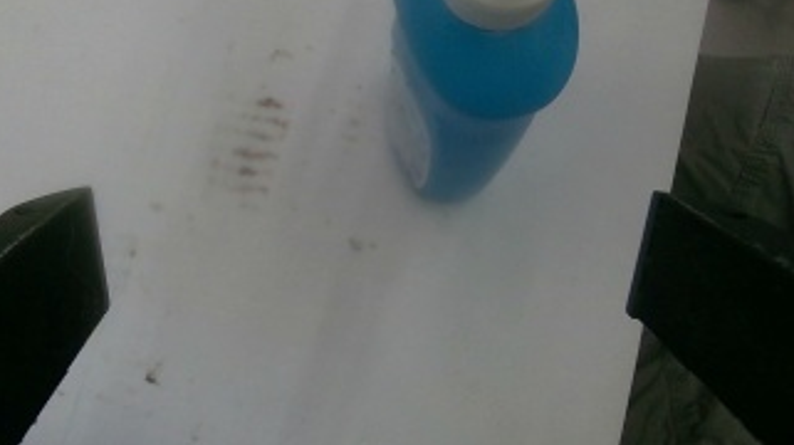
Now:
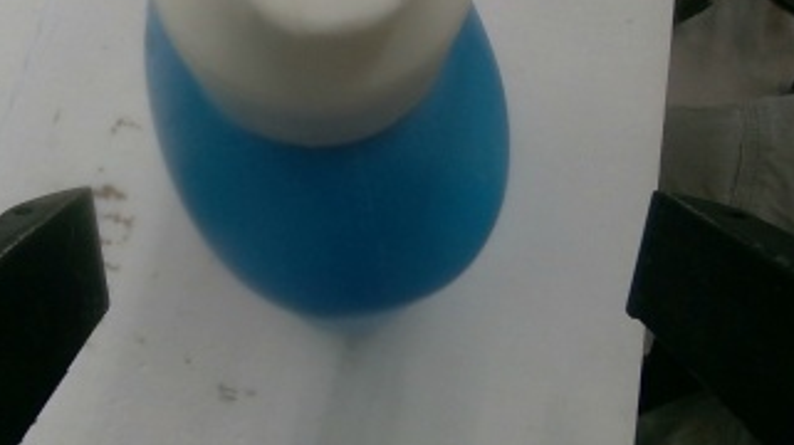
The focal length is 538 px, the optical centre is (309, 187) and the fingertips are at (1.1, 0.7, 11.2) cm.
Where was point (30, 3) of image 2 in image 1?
out of view
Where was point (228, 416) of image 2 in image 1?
[355, 263]
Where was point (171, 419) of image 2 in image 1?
[315, 262]
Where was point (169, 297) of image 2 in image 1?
[314, 179]
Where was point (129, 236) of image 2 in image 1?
[285, 134]
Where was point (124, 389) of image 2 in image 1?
[281, 241]
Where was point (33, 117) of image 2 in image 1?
[212, 47]
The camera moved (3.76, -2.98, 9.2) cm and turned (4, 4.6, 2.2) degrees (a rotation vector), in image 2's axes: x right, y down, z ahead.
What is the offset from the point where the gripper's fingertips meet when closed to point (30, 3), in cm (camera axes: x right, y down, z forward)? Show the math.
In image 1: out of view, so can't triangulate
Estimated depth ≈ 26.8 cm
Right of the camera = (x − centre x) × depth ÷ focal length = (30 − 309) × 26.8 ÷ 538 = -13.9 cm
Down from the camera = (y − centre y) × depth ÷ focal length = (3 − 187) × 26.8 ÷ 538 = -9.2 cm
From the fingertips = (right, down, depth) − fingertips = (-13.9, -9.2, 26.8) − (1.1, 0.7, 11.2) = (-15.0, -9.9, 15.6) cm
Would the fingertips close on that exact spot? no
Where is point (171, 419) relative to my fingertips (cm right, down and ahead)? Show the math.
In image 1: (315, 262)
Lens distortion: small
Without the rotation = (315, 262) rotated by (-4, -4.6, -2.2) degrees = (275, 301)
Disparity in y = 301 − 419 = -118 px
Pixels from centre = 301 − 187 = 114 px
Depth = (focal length × move down − pixels from centre × move ahead) ÷ disparity = (538 × (-2.98) − 114 × 9.2) ÷ (-118) = (-1603.24 − 1048.8) ÷ (-118) = -2652.04 ÷ (-118) = 22.5 cm
Right of the camera = (x − centre x) × depth ÷ focal length = (171 − 309) × 22.5 ÷ 538 = -5.8 cm
Down from the camera = (y − centre y) × depth ÷ focal length = (419 − 187) × 22.5 ÷ 538 = 9.7 cm
From the fingertips = (right, down, depth) − fingertips = (-5.8, 9.7, 22.5) − (1.1, 0.7, 11.2) = (-6.9, 9.0, 11.3) cm
Would the fingertips close on that exact spot? no
